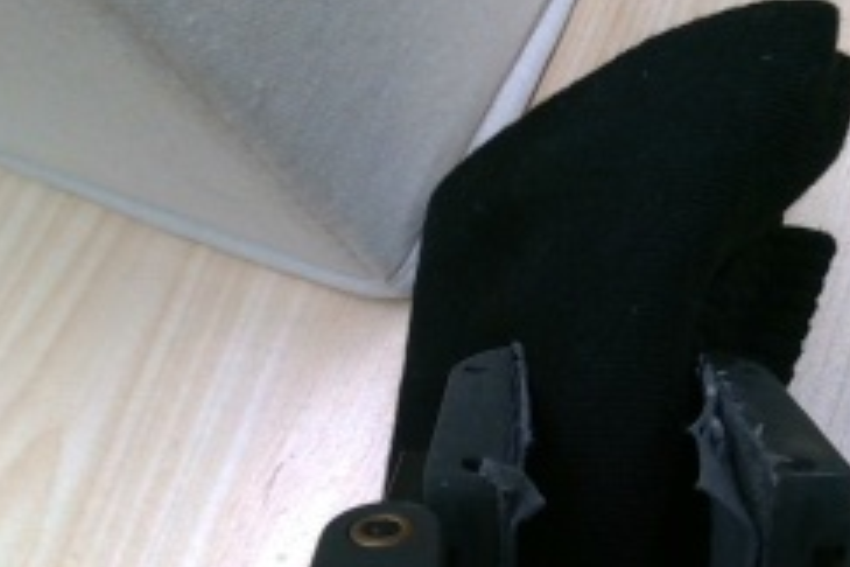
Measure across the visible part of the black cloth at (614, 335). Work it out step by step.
True size: about 6.7 cm
Edges: (413, 305), (793, 362)
Size in pixels = sqrt((793 - 413)^2 + (362 - 305)^2) = 384 px
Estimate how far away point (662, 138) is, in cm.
10.3
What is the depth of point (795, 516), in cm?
7.5
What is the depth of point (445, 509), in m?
0.076
